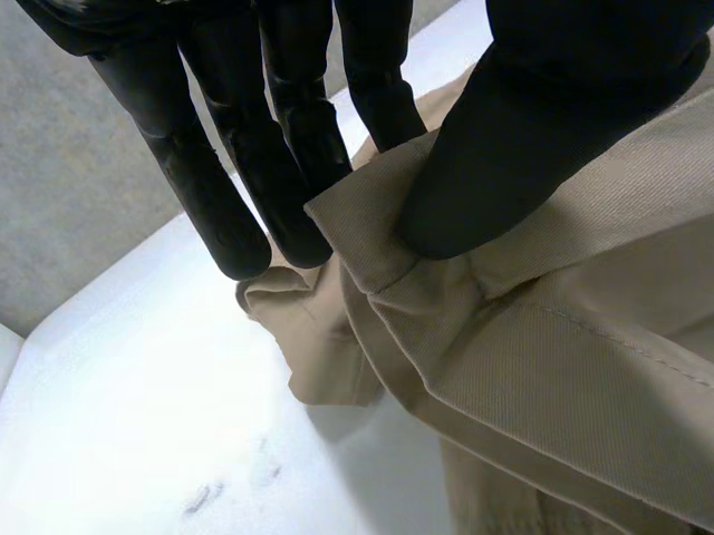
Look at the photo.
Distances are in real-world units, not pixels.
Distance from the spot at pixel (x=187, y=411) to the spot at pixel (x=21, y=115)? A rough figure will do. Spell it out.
five hundred forty-one millimetres
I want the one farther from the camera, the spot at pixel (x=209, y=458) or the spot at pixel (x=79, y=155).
the spot at pixel (x=79, y=155)
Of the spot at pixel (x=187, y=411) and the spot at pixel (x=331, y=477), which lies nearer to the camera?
the spot at pixel (x=331, y=477)
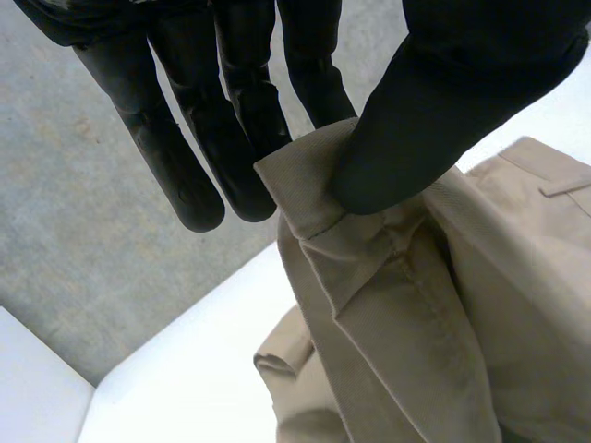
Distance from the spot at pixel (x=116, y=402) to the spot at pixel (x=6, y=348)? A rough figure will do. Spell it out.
two hundred five millimetres
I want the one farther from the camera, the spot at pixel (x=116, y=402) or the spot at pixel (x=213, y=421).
the spot at pixel (x=116, y=402)
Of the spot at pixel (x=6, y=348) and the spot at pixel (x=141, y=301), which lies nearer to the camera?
the spot at pixel (x=6, y=348)
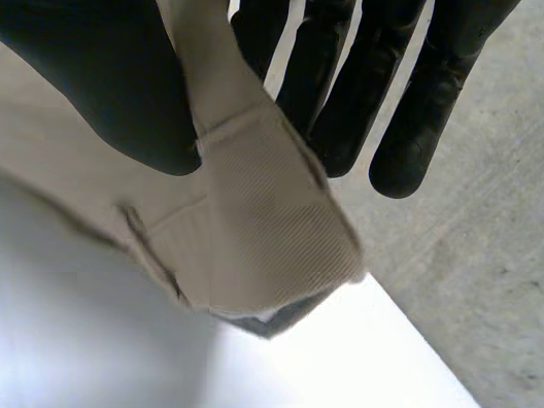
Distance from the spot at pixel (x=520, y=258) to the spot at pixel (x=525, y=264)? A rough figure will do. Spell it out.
ten millimetres
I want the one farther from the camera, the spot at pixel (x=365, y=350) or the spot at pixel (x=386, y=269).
the spot at pixel (x=386, y=269)
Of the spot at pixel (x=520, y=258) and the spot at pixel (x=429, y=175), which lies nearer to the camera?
the spot at pixel (x=520, y=258)
